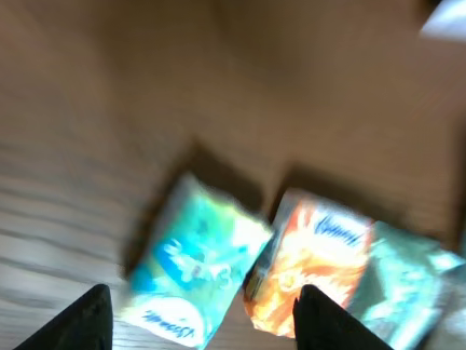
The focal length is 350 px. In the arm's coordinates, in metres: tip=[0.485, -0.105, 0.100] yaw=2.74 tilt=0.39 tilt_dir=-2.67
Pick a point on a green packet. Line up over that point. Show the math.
Green packet: at (209, 237)
Going straight down, the gripper lands at: (157, 225)
Gap right in the picture: about 0.023 m
Gap up in the picture: about -0.004 m
Picture right, in the arm's axes = (cos(yaw), sin(yaw)) = (cos(2.74), sin(2.74)) = (-0.920, 0.391)
Picture up, in the arm's axes = (-sin(yaw), cos(yaw)) = (-0.391, -0.920)
Move = gap right * picture right + gap up * picture up = 0.023 * (-0.920, 0.391) + (-0.004) * (-0.391, -0.920) = (-0.020, 0.013) m
Goal = tip + move = (0.485, -0.105) + (-0.020, 0.013) = (0.465, -0.092) m
Length of the move = sqrt((-0.020)^2 + 0.013^2) = 0.024 m
Already lined up (within 0.02 m)? 0.024 >= 0.02, so no
